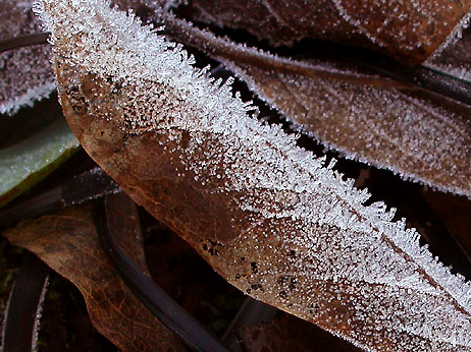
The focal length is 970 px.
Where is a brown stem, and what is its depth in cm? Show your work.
Pixel: (261, 57)
Opposite edges: (151, 18), (414, 88)
Size in the image = sqrt((414 - 151)**2 + (88 - 18)**2) = 272 px
Real size ~ 2.7 cm
Depth = focal length * real size / size in the image = 970 * 2.7 / 272 = 9.6 cm
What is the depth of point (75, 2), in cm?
8.1
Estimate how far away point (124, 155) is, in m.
0.083
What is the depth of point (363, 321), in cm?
8.5
